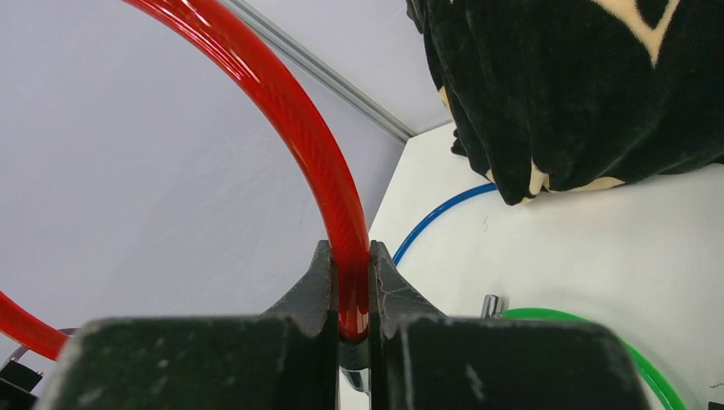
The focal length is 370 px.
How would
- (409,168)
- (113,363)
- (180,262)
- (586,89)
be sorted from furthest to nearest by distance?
(409,168) → (180,262) → (586,89) → (113,363)

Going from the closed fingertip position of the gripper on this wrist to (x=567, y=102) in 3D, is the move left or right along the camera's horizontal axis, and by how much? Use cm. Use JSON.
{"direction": "right", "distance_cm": 19.0}

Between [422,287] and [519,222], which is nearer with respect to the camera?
[519,222]

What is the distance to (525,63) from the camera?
34.3 centimetres

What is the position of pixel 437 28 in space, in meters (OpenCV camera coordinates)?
(0.087, -0.201, 0.415)

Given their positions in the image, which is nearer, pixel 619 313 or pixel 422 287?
pixel 619 313

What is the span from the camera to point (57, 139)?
0.591m

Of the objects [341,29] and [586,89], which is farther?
[341,29]

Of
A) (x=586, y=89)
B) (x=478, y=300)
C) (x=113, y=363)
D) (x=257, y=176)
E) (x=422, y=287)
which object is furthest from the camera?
(x=257, y=176)

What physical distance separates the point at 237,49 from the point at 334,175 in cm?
4.0

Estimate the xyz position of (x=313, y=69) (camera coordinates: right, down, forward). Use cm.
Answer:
(-10.2, -29.9, 80.7)

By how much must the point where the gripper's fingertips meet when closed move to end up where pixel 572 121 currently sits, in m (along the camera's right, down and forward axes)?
(0.200, -0.096, 0.192)

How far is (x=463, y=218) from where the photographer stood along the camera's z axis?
23.19 inches

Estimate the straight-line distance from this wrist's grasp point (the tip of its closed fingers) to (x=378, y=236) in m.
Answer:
0.632

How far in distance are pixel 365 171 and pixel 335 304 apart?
2.628ft

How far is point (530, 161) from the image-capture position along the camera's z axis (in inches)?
16.33

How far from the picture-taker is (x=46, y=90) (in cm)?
58.8

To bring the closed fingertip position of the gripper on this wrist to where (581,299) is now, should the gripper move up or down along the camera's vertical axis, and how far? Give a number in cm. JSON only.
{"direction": "down", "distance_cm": 7.9}

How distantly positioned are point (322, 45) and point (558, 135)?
55.3 centimetres

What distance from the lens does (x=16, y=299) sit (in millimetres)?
554

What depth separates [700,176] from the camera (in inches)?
13.50

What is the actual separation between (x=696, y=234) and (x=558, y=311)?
13.8 cm

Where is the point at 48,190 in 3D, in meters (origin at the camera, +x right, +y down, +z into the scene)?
(-0.495, -0.024, 0.580)

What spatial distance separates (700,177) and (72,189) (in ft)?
2.712

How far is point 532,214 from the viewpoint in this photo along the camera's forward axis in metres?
0.480

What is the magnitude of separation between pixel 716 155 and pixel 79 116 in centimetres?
83.2

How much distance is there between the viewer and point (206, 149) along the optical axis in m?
0.702
